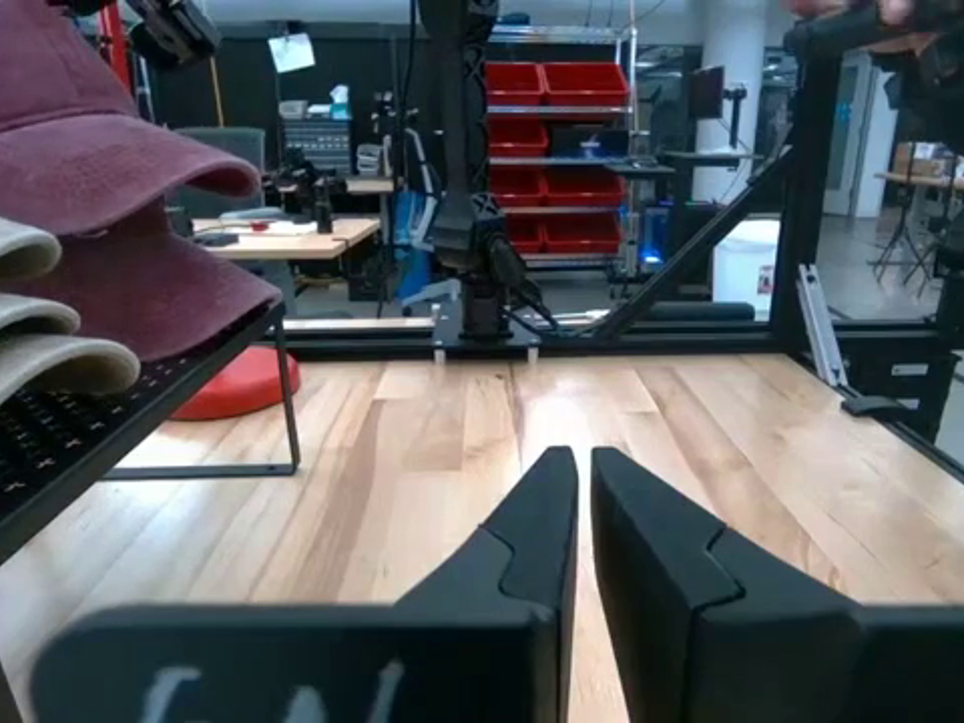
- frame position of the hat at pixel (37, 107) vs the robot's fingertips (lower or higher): higher
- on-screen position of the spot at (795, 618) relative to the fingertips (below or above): below
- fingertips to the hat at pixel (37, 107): left: 0.257 m; up: 0.068 m; forward: 0.250 m
